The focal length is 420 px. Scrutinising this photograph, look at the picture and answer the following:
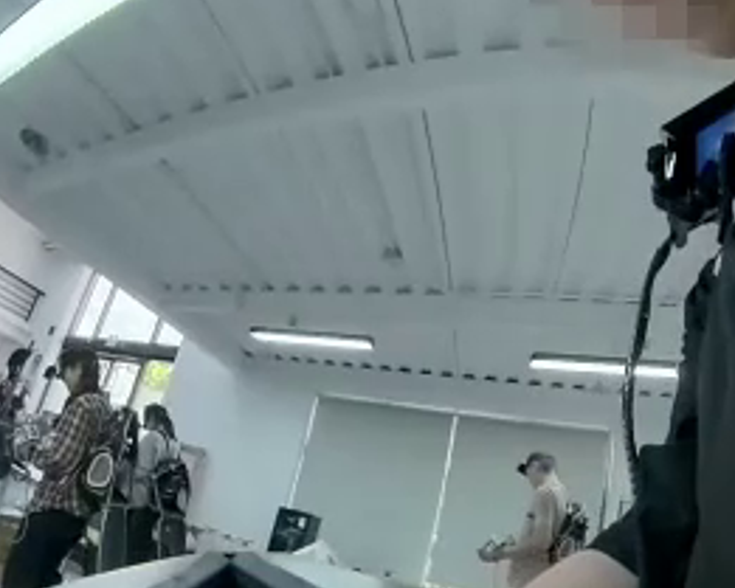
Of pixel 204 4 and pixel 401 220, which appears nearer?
pixel 204 4

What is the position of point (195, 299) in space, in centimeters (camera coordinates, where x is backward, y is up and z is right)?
(-400.5, -3.2, -168.8)

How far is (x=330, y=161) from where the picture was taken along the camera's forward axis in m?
2.380

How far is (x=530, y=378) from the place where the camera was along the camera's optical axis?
4.728 metres

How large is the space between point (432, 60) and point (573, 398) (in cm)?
412.2

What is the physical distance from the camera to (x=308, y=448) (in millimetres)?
5001

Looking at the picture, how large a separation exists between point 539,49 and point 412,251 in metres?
1.587

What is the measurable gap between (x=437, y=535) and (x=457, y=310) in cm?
274.3

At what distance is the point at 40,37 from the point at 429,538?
211.54 inches

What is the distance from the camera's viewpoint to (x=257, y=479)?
15.633 ft

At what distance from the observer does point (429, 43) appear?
1.713m

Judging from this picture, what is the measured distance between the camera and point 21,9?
4.754ft

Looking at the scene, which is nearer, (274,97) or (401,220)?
(274,97)

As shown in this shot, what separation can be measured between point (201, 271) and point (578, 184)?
3023mm

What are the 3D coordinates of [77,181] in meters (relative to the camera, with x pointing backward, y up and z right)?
(-2.350, 0.815, -1.847)

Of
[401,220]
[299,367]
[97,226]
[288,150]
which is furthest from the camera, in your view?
[299,367]

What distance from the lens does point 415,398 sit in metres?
4.990

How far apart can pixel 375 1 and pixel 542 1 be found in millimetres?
613

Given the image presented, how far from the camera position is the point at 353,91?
1825 millimetres

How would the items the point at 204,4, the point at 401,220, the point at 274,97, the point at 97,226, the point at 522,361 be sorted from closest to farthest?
the point at 204,4
the point at 274,97
the point at 401,220
the point at 97,226
the point at 522,361

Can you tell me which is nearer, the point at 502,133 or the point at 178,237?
the point at 502,133

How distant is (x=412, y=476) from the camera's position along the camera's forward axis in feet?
15.589

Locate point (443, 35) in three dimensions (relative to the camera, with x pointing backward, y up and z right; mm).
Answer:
(-1673, 1033, 348)
